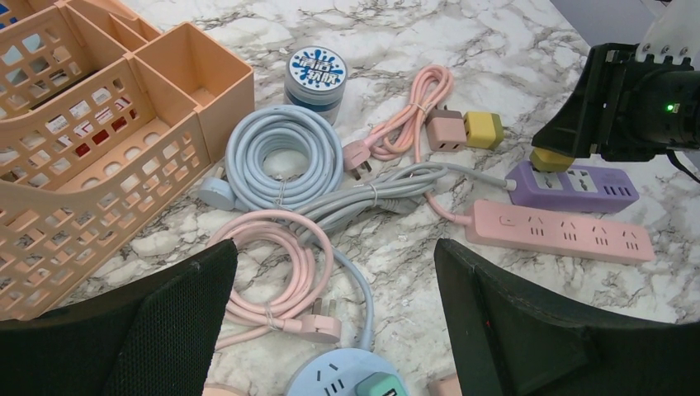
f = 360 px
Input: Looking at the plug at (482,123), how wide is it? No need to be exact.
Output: 0.05 m
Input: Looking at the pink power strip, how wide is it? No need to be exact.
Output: 0.05 m
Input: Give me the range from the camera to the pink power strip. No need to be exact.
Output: 0.39 m
